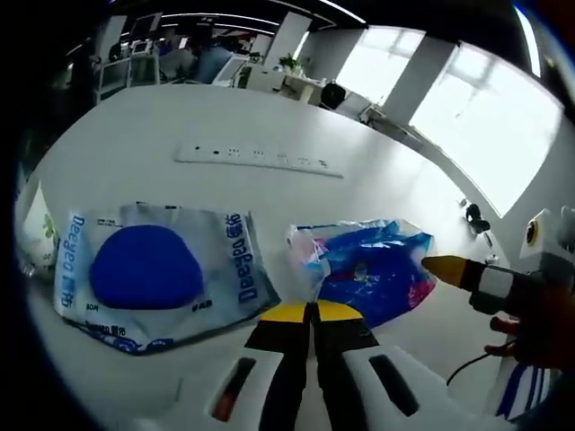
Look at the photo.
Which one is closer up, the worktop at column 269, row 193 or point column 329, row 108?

worktop at column 269, row 193

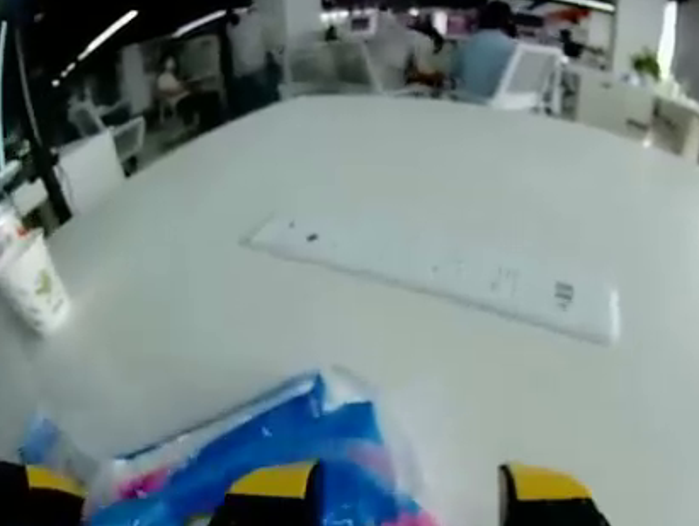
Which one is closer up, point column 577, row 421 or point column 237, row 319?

point column 577, row 421

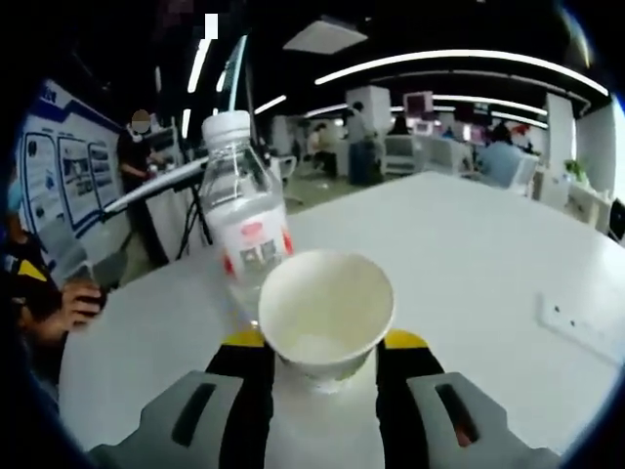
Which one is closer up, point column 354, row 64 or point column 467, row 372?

point column 467, row 372

